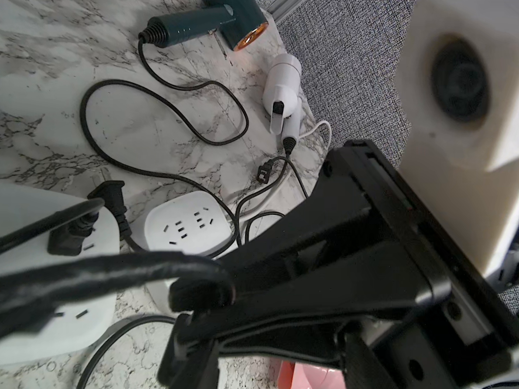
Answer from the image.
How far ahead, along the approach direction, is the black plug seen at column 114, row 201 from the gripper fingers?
14.1 cm ahead.
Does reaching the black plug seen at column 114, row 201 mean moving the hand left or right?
From what I can see, left.
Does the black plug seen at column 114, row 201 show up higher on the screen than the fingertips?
Yes.
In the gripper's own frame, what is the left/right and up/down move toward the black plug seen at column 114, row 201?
Go 12.9 cm to the left and 3.0 cm down.
